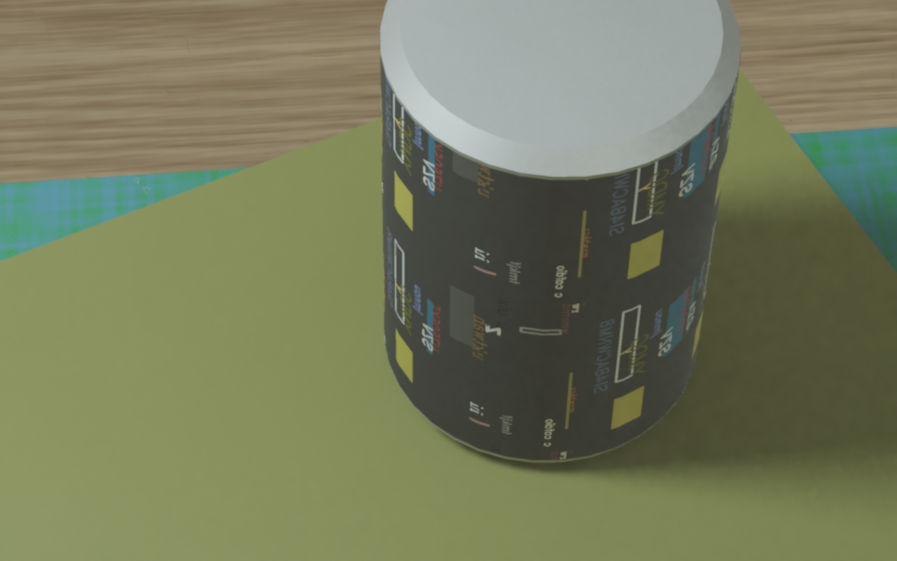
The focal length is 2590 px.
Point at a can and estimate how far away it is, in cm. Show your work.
Position in the image: (550, 212)
Edge pixels: (382, 231), (714, 231)
Size in the image = 714 - 382 = 332 px
Actual size: about 7.2 cm
Distance from the camera = focal length * actual size / size in the image = 2590 * 7.2 / 332 = 56.2 cm
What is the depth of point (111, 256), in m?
0.628
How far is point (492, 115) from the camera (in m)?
0.512
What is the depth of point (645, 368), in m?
0.571
